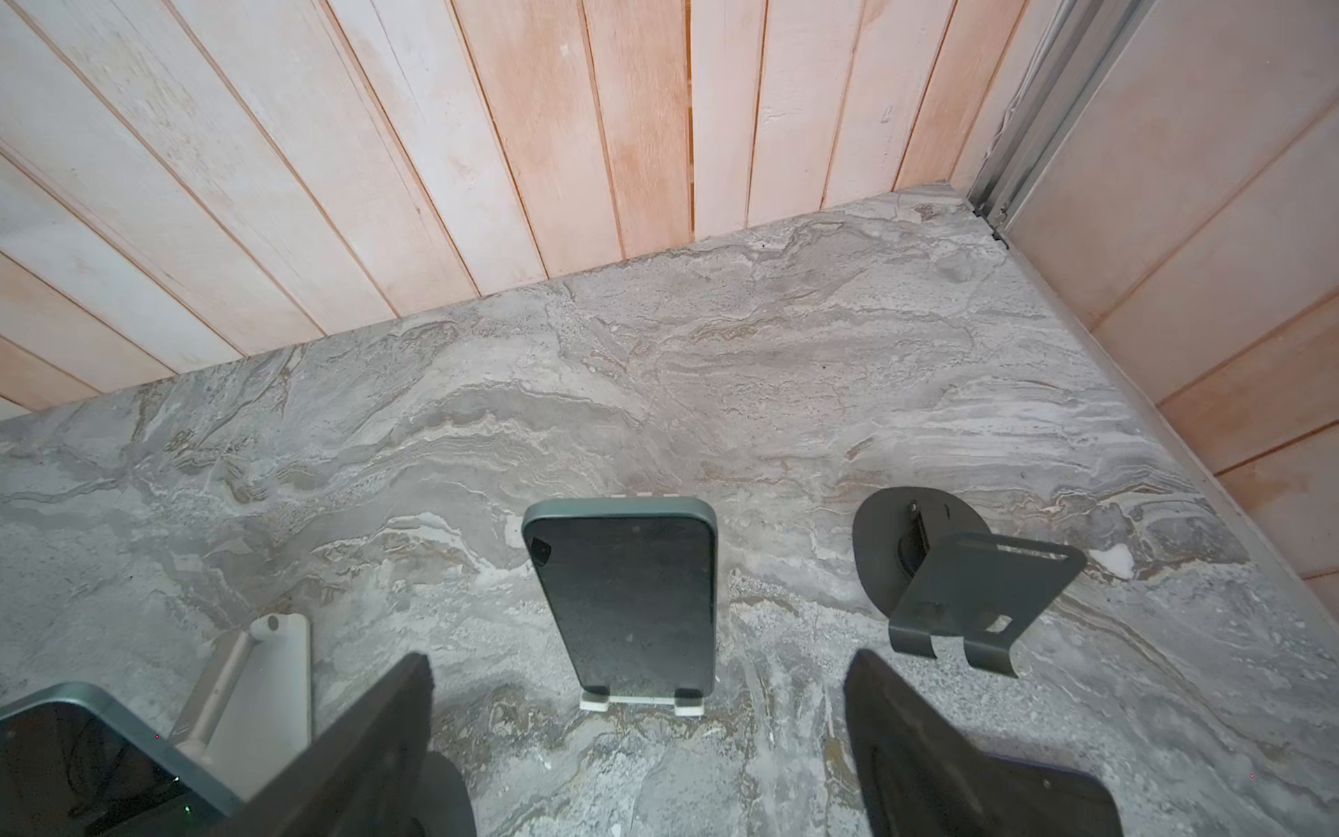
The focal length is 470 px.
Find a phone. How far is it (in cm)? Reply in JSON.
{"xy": [621, 553], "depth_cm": 17.2}
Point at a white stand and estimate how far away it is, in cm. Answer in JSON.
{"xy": [244, 725], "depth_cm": 27.8}
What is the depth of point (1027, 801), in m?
0.060
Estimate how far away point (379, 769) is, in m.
0.071
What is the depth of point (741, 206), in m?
0.413
